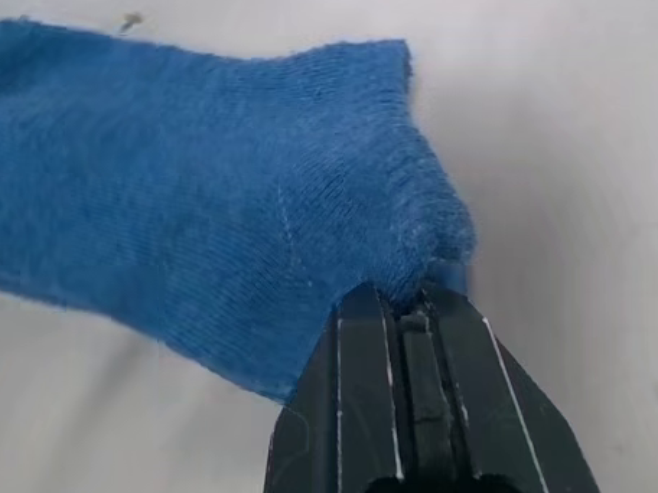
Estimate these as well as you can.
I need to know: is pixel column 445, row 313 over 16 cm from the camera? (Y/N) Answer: N
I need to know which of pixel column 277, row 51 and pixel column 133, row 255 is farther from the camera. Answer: pixel column 277, row 51
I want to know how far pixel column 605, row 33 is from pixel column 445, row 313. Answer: roughly 10.9 cm
